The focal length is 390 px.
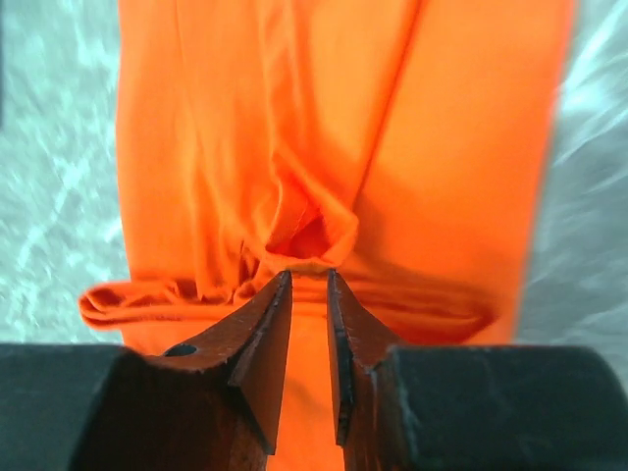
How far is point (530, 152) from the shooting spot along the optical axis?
143 mm

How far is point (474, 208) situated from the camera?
0.15m

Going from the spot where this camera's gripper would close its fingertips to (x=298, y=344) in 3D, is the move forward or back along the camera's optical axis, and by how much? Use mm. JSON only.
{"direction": "forward", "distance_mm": 37}

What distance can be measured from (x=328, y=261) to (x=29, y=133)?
229 millimetres

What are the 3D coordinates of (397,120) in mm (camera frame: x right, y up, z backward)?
(31, 46, -156)

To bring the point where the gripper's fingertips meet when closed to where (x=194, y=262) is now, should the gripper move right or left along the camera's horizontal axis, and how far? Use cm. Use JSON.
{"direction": "left", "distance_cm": 6.0}

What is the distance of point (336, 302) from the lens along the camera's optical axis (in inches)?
4.47

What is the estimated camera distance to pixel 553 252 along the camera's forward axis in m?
0.15

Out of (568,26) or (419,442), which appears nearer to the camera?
(419,442)

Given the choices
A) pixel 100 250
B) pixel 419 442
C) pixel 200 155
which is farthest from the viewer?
pixel 100 250

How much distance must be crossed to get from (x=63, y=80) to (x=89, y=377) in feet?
0.86

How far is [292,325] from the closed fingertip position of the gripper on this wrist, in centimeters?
4.4

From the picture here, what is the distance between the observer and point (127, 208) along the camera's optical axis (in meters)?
0.21

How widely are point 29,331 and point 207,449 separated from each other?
1.057ft

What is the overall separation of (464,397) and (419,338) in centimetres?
13.8

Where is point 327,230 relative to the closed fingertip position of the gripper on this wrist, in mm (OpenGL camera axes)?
(8, 20, -20)

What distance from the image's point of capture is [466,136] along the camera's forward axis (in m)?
0.15

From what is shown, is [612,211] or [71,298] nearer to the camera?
[612,211]

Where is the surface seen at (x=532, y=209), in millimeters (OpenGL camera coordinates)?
(80, 9, -146)

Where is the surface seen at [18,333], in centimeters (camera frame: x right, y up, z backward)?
(-24.5, -8.0, -30.8)

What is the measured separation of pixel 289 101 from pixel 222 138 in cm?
3.6

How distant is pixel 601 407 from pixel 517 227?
0.13 metres

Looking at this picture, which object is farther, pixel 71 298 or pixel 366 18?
pixel 71 298

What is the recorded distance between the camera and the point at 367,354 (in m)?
0.07

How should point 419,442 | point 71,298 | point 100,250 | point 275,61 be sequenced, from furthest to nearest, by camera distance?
point 71,298 > point 100,250 > point 275,61 > point 419,442

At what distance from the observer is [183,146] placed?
7.29 inches

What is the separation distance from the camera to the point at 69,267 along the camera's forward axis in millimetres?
265
